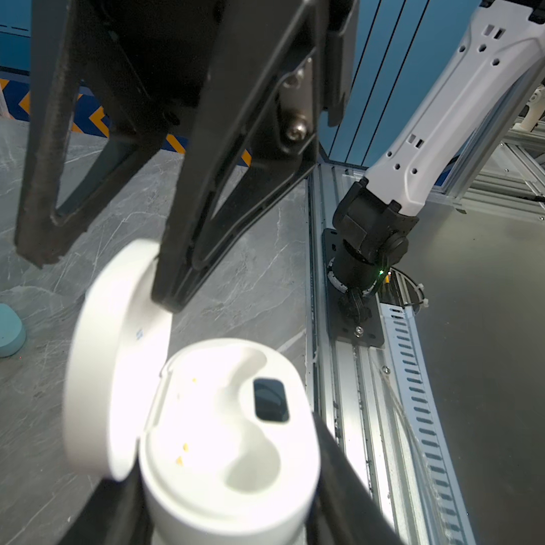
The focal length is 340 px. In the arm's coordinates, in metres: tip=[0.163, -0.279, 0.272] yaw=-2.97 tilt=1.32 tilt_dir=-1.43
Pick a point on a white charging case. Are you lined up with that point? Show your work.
White charging case: pixel (228, 446)
Going straight down, the gripper lands at: (231, 430)
Gap right in the image ≈ -0.003 m
Gap up in the image ≈ -0.011 m
Image right, in the arm's axes = (cos(yaw), sin(yaw)) = (cos(-2.97), sin(-2.97)) = (-0.985, -0.171)
Image up, in the arm's axes = (-sin(yaw), cos(yaw)) = (0.171, -0.985)
Move = gap right · image right + gap up · image up = -0.003 · (-0.985, -0.171) + (-0.011) · (0.171, -0.985) = (0.001, 0.011) m
Goal = tip + move = (0.163, -0.279) + (0.001, 0.011) = (0.164, -0.268) m
Distance to move = √(0.001² + 0.011²) = 0.011 m
Lined up (within 0.02 m)? 0.011 < 0.02, so yes
